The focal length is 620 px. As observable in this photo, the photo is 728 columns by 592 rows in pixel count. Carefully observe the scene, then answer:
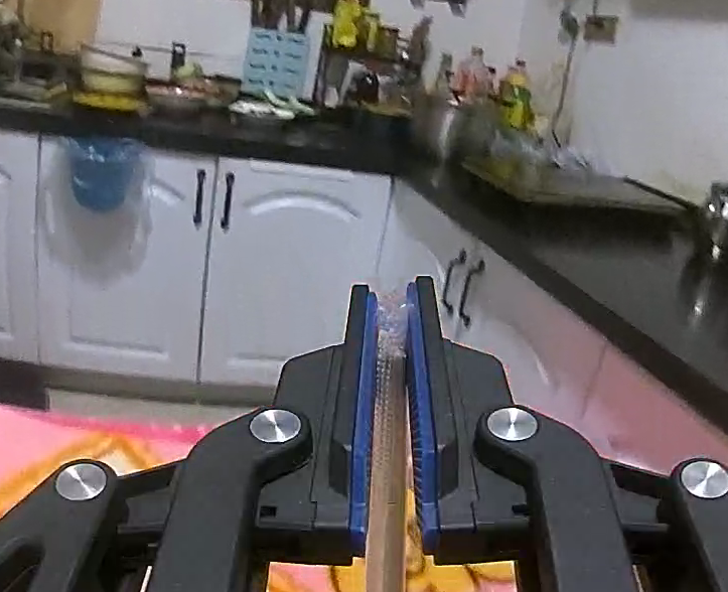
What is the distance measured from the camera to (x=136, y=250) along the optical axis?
4.440 feet

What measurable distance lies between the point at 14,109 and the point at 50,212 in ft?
0.805

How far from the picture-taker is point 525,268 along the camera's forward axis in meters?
0.873

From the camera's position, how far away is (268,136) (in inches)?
53.56

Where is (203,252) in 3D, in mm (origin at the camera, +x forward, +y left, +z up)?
(1394, 367, 93)

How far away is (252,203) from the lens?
4.504ft

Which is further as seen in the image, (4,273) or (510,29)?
(510,29)

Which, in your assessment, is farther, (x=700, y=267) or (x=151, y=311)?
(x=151, y=311)

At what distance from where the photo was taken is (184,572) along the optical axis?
0.197 feet

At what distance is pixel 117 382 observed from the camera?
1.493 m

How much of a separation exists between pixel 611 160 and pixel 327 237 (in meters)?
0.748

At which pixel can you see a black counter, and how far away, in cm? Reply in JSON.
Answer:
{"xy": [634, 265], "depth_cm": 86.4}

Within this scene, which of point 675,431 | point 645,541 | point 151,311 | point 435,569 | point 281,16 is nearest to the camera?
point 645,541

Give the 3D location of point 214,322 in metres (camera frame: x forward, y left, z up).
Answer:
(1.482, 0.359, -0.072)

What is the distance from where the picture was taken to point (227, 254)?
1.408 metres

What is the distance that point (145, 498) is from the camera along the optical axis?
7.6 cm

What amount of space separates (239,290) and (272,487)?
1.410 meters

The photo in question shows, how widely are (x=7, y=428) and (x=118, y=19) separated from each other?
1448 mm
